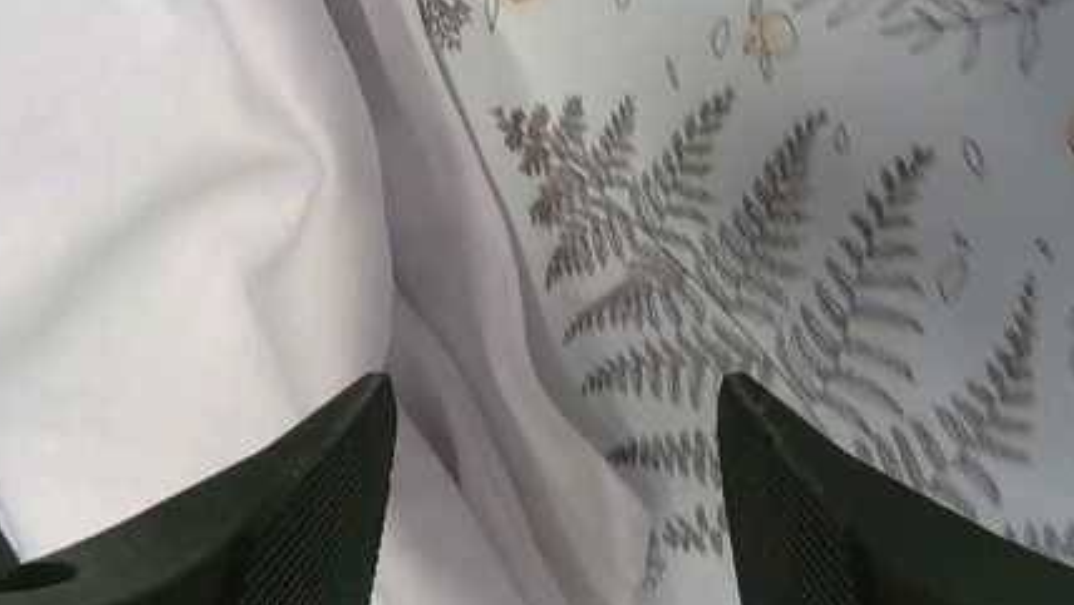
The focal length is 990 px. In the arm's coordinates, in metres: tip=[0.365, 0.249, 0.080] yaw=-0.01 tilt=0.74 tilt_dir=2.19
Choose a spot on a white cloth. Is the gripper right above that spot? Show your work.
White cloth: pixel (119, 119)
Where the gripper would land: (701, 282)
Error right in the picture ≈ -0.141 m
Error up in the picture ≈ 0.027 m
Picture right, in the arm's axes = (cos(yaw), sin(yaw)) = (cos(-0.01), sin(-0.01)) = (1.000, -0.010)
Picture up, in the arm's axes = (-sin(yaw), cos(yaw)) = (0.010, 1.000)
Move = error right × picture right + error up × picture up = -0.141 × (1.000, -0.010) + 0.027 × (0.010, 1.000) = (-0.141, 0.028) m
New position = tip + move = (0.365, 0.249) + (-0.141, 0.028) = (0.224, 0.277) m
Distance to move = √((-0.141)² + 0.028²) = 0.144 m
Lined up (within 0.02 m)? 0.144 ≥ 0.02, so no
